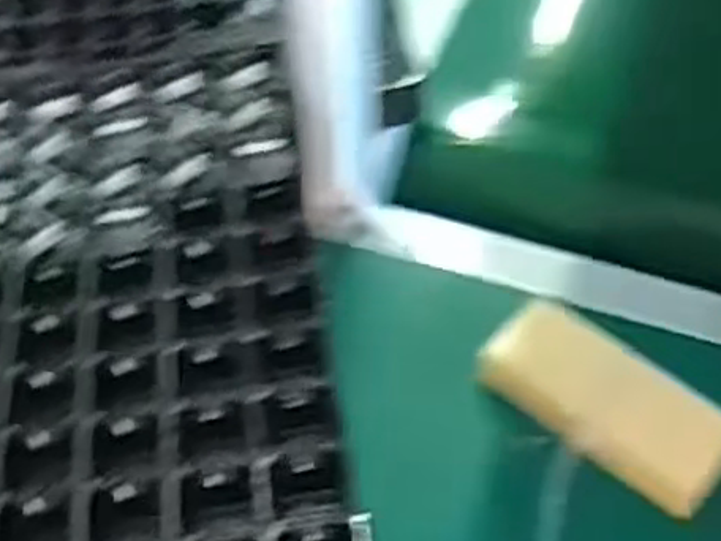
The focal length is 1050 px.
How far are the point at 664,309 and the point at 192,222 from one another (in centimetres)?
29.6

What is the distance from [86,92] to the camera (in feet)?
1.978

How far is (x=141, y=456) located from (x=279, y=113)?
0.703 feet

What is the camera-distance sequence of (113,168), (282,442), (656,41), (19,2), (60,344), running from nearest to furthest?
1. (282,442)
2. (60,344)
3. (113,168)
4. (19,2)
5. (656,41)

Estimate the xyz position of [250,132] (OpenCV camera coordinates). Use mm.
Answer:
(-61, -76, 571)

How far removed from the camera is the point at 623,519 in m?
0.514

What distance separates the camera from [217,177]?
554mm

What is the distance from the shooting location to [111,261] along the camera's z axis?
524 millimetres

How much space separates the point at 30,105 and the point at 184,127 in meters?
0.094

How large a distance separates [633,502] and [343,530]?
16.8 centimetres

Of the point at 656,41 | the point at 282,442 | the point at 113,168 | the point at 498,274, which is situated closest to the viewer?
the point at 282,442

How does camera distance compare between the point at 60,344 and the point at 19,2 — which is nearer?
the point at 60,344

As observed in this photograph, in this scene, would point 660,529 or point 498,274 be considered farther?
point 498,274

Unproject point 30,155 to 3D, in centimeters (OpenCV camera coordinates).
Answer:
(-18.2, -6.3, 57.0)

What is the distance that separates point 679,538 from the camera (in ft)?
1.671

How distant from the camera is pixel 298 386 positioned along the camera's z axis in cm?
47.3

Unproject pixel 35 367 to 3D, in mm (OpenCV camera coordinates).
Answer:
(-153, 46, 492)

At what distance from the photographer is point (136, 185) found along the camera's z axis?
0.558m

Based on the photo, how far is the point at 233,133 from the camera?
1.881 feet

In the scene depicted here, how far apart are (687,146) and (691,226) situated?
10.1 cm

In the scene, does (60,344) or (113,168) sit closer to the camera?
(60,344)

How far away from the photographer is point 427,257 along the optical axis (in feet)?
2.171

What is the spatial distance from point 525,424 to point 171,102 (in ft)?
0.861
